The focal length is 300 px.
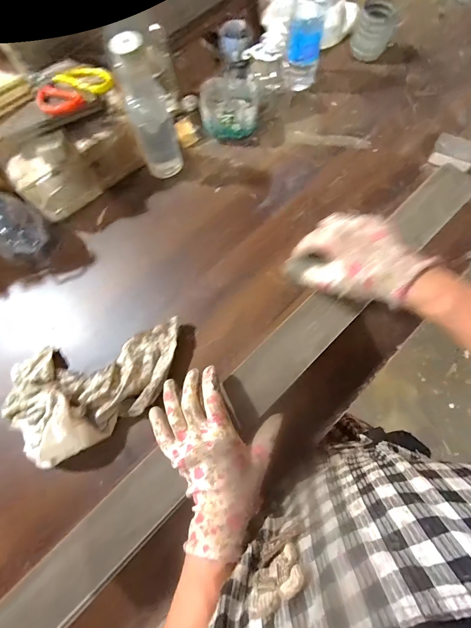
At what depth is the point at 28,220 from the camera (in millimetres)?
469

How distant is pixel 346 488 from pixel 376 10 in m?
0.844

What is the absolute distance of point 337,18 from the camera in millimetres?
624

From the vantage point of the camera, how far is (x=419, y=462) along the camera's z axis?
0.821ft

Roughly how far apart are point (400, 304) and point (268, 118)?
1.640ft

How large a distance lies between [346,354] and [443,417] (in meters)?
1.039

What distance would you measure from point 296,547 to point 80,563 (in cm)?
25.0

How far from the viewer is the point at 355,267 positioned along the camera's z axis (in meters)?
0.308

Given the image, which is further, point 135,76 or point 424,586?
point 135,76

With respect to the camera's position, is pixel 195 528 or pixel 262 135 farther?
pixel 262 135

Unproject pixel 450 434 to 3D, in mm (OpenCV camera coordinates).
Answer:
(859, 478, 1205)

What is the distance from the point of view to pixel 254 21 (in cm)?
71.0

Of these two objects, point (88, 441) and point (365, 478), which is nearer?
point (365, 478)

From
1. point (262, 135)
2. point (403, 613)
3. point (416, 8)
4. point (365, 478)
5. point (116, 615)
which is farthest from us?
point (416, 8)

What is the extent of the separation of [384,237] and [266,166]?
0.341m

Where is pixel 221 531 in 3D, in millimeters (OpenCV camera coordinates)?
(-13, 202, 282)

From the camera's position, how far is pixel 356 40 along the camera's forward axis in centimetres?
62.5

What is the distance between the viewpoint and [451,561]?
6.45 inches

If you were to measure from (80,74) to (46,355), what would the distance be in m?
0.448

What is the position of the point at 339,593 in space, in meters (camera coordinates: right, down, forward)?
(0.062, 0.168, 0.182)

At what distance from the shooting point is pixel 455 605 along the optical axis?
0.146m

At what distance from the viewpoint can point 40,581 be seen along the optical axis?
1.065 ft

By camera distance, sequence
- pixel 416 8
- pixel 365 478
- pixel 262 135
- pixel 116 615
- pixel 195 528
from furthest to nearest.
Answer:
1. pixel 416 8
2. pixel 262 135
3. pixel 116 615
4. pixel 195 528
5. pixel 365 478
